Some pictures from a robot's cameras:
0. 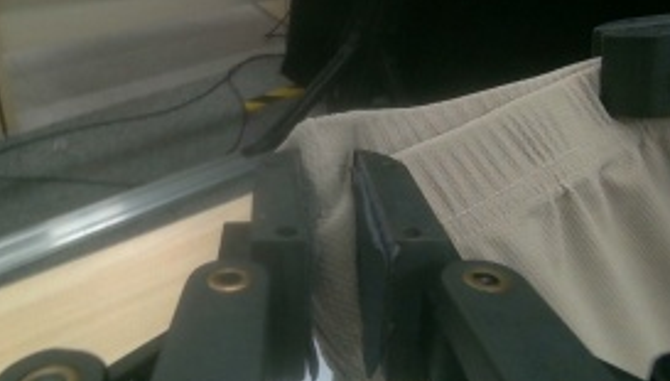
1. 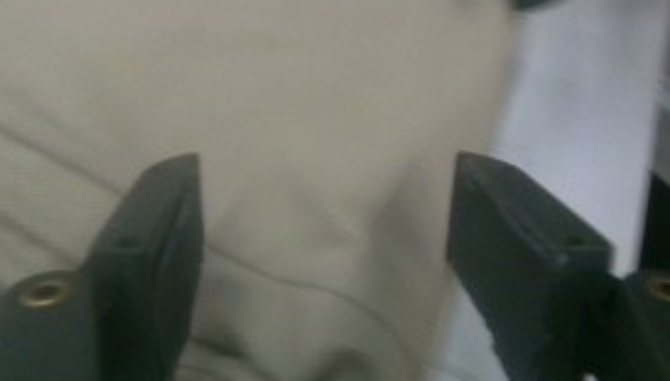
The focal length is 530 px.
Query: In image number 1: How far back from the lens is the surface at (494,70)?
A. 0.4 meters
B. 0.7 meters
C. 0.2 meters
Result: C
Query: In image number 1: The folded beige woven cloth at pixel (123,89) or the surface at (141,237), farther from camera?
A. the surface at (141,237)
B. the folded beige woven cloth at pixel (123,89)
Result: B
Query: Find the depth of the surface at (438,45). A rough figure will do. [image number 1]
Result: 0.2 meters
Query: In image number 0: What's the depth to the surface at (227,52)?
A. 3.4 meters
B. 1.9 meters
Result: B
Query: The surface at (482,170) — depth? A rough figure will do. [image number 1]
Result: 0.1 meters
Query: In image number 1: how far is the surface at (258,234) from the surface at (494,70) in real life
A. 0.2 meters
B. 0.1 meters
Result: B
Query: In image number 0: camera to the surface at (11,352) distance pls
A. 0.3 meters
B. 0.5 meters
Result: A
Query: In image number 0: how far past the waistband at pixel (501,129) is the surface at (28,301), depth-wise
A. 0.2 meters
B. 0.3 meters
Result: A
